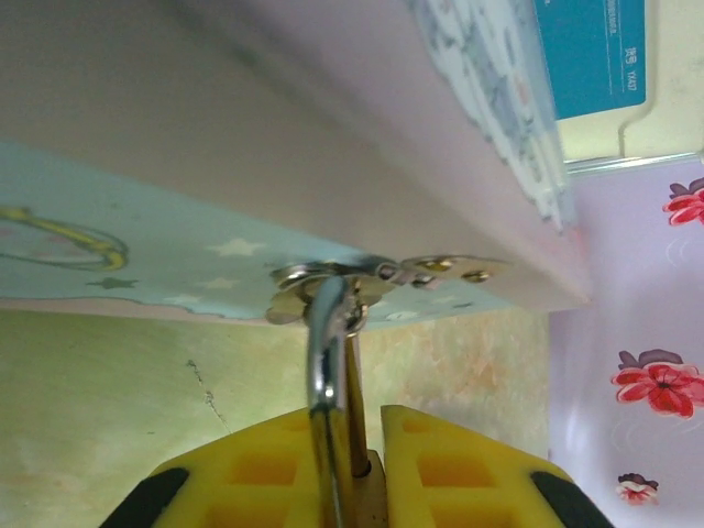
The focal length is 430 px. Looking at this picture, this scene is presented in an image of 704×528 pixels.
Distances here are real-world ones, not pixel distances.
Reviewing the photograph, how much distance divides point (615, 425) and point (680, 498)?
9.8 cm

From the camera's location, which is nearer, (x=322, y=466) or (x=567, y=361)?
(x=322, y=466)

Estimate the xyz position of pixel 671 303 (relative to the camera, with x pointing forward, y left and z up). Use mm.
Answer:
(605, -452, -56)

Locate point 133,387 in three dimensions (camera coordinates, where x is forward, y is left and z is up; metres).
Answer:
(0.103, 0.053, -0.030)

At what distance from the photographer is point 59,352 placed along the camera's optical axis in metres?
0.090

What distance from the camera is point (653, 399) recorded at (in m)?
0.572

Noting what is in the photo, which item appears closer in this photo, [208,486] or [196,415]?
[208,486]

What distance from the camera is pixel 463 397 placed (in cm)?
29.8

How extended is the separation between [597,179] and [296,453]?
2.627 feet

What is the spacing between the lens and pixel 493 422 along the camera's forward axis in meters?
0.352

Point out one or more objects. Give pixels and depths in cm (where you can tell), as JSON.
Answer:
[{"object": "small metal hasp", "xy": [363, 270], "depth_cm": 6.0}, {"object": "silver shackle", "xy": [322, 352]}]

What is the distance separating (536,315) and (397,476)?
52.5 cm

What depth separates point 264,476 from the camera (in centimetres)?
7.1

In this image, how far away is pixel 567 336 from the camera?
25.91 inches

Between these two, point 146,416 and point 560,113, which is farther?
point 560,113

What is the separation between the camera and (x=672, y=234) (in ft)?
2.088

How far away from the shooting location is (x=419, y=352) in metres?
0.242

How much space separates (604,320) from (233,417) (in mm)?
658
